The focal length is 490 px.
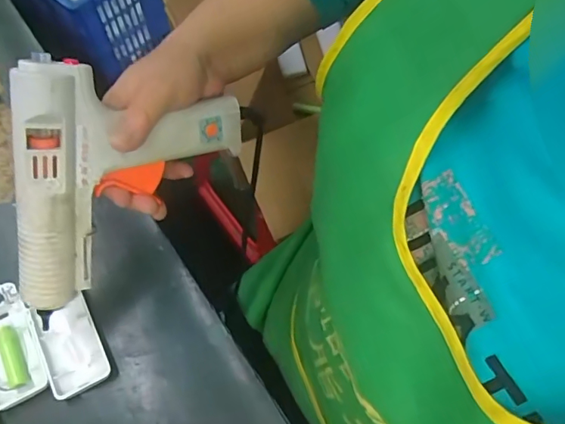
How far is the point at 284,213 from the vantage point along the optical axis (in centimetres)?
62.5

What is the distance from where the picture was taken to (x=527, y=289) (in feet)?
0.716

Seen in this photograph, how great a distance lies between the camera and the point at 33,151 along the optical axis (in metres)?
0.306

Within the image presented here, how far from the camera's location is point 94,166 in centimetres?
33.3

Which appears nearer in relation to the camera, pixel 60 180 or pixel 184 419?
pixel 60 180

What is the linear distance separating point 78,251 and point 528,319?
288 millimetres

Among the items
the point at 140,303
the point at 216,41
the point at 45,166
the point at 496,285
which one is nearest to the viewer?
the point at 496,285

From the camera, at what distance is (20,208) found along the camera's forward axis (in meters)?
0.316

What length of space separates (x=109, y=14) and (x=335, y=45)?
109.7cm

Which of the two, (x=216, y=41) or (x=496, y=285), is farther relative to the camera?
(x=216, y=41)

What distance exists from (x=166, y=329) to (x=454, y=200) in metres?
0.260

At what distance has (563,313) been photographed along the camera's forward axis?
20.8 centimetres

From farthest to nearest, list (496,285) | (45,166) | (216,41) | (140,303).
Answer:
(140,303)
(216,41)
(45,166)
(496,285)

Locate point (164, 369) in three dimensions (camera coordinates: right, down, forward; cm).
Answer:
(-9.5, 12.6, 38.5)

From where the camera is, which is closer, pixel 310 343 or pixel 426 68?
pixel 426 68

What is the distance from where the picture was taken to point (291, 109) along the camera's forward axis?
2.808ft

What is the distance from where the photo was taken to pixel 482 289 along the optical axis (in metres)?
0.229

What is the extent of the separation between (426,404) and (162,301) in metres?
0.241

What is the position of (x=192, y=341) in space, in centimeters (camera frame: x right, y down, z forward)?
(-7.4, 10.5, 39.4)

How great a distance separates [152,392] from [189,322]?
61 mm

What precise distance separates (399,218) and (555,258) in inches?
2.70

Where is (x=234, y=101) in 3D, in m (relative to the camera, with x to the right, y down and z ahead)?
(-0.038, -0.087, 0.381)

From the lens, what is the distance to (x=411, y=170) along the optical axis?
247 mm
